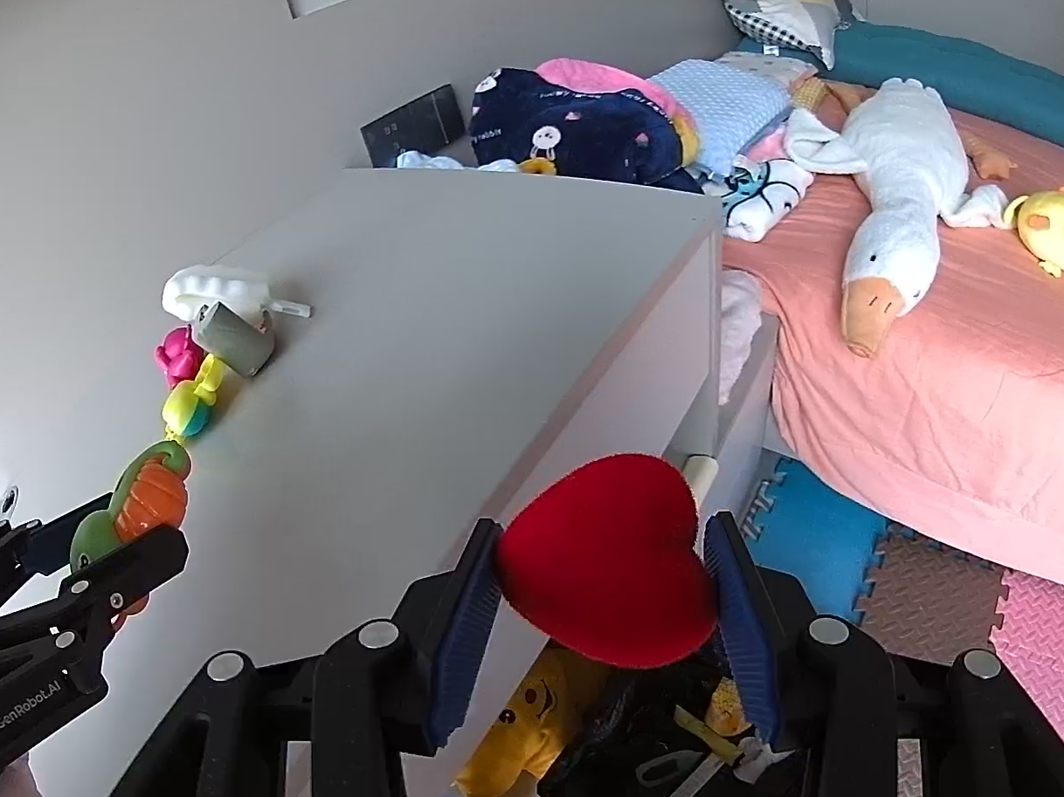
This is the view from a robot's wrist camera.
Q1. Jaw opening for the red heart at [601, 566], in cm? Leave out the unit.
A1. 4.1

